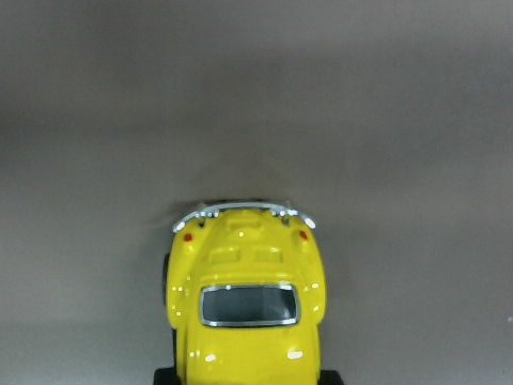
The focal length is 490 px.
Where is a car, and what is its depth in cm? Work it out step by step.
Pixel: (243, 271)
Endpoints: (174, 337), (317, 337)
Size in the image = 317 - 174 = 143 px
Physical size: about 4.1 cm
Depth = focal length * physical size / size in the image = 490 * 4.1 / 143 = 14.0 cm
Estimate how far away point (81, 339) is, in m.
0.18
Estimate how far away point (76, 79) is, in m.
0.14
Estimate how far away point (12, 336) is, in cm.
17.7
